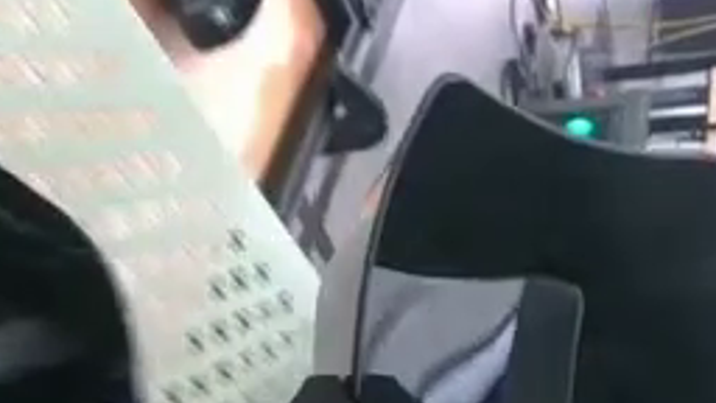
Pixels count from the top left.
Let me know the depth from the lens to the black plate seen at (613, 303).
Somewhere near 15.2 cm.

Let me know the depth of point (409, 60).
Somewhere near 287.4 cm.

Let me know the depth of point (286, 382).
Somewhere near 26.5 cm.

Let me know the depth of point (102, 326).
Somewhere near 15.9 cm.

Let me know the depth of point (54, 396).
Somewhere near 15.5 cm.

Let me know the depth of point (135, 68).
Somewhere near 21.1 cm.

